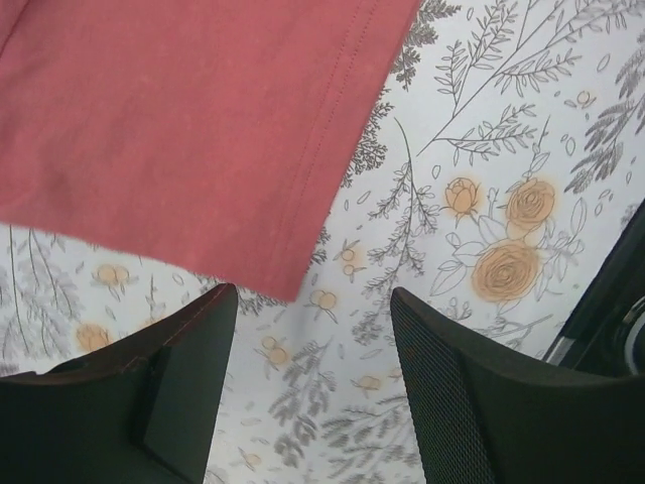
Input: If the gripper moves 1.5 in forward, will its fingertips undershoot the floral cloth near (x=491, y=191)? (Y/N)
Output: Y
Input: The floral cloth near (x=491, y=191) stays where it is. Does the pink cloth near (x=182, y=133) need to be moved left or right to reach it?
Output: right
